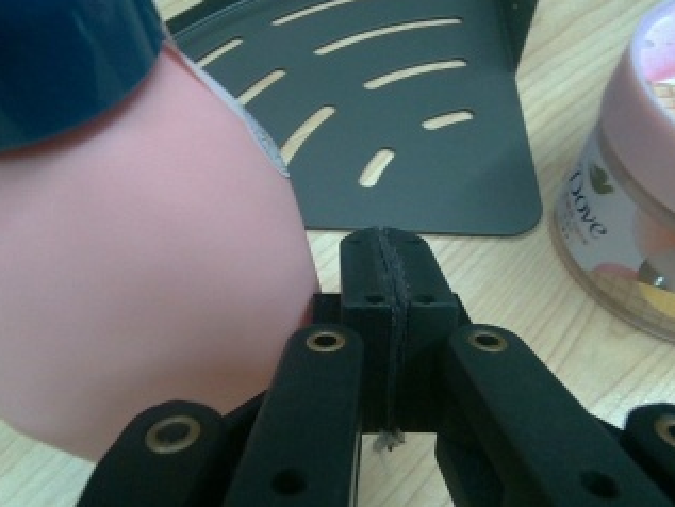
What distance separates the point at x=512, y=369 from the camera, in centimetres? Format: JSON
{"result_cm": 6.6}
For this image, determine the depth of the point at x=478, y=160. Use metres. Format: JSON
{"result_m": 0.205}
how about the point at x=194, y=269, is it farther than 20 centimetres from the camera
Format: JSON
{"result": false}
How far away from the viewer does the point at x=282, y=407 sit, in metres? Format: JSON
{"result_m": 0.059}
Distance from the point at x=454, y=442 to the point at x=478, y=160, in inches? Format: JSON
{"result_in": 6.1}
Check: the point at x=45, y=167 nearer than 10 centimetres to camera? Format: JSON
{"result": true}
